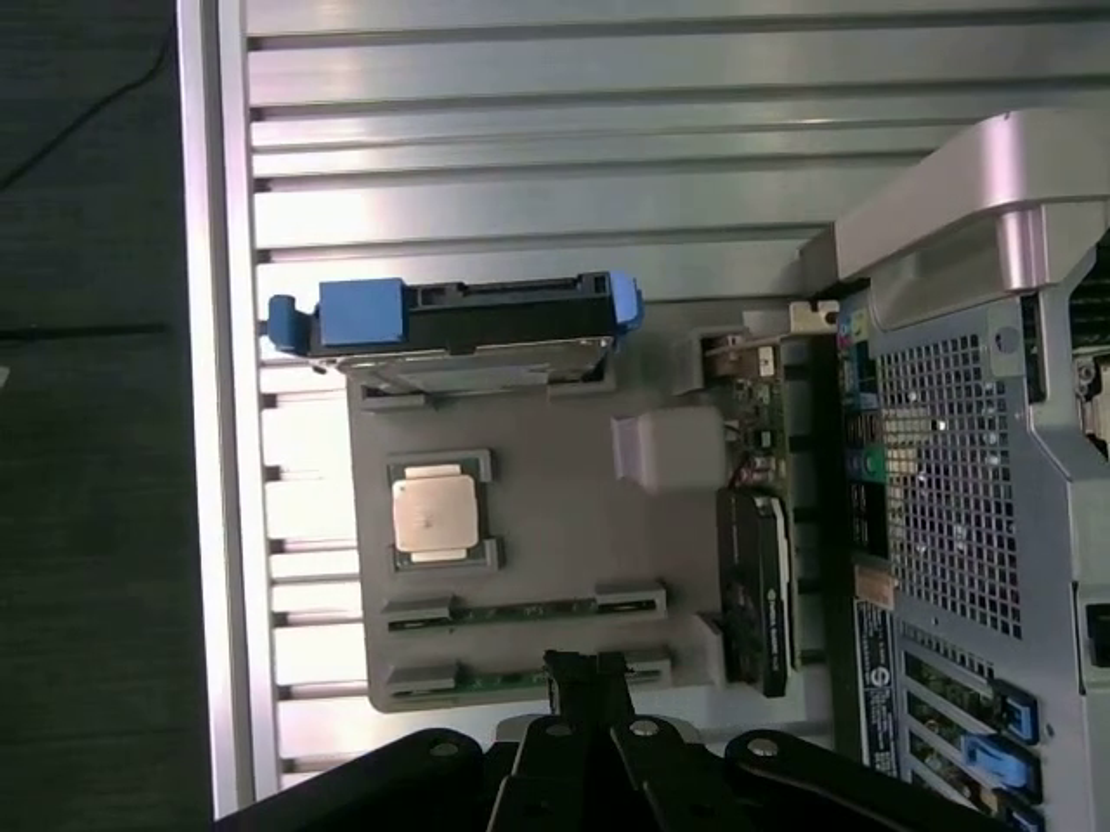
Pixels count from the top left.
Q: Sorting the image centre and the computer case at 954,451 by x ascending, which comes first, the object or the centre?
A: the centre
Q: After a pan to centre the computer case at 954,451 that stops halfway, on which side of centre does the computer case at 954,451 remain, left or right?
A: right
